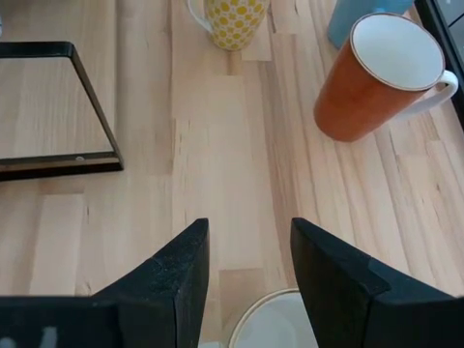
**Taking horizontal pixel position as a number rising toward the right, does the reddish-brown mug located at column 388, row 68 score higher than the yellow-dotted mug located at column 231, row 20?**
yes

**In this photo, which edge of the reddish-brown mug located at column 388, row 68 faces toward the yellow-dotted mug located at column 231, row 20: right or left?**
left

